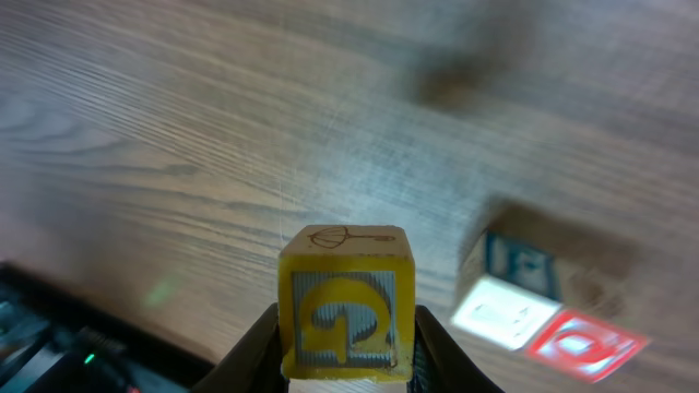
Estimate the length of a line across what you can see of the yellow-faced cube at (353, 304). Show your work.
Real size ≈ 3.0 cm
Opposite edges: (279, 304), (414, 304)
Size in pixels = 414 − 279 = 135 px
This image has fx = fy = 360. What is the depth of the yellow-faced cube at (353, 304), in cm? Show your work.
Distance from the camera = focal length × real size / size in pixels = 360 × 3.0 / 135 = 8.0 cm
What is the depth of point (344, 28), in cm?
13.1
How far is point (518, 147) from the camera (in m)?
0.133
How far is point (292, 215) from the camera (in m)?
0.188
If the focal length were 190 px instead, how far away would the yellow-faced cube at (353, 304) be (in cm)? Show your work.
Distance from the camera = focal length × real size / size in pixels = 190 × 3.0 / 135 = 4.2 cm
